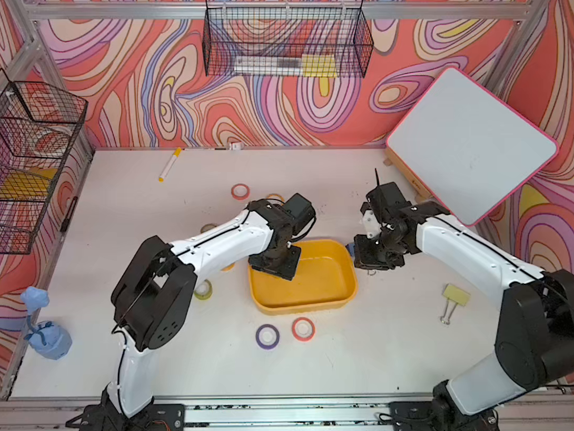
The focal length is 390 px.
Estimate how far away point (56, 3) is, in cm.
90.4
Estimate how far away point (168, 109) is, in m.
1.160
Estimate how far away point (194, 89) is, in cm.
110.7
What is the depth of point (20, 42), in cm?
92.0
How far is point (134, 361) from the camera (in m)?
0.550
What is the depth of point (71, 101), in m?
0.868
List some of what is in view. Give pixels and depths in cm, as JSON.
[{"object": "purple tape roll", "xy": [267, 336], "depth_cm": 85.7}, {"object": "yellow block in left basket", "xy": [23, 182], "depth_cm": 72.4}, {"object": "white board pink edge", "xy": [474, 156], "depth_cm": 97.8}, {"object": "blue cloth bag", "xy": [52, 341], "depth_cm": 78.5}, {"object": "items in back basket", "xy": [246, 64], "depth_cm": 83.3}]
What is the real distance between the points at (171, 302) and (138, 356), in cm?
11.7
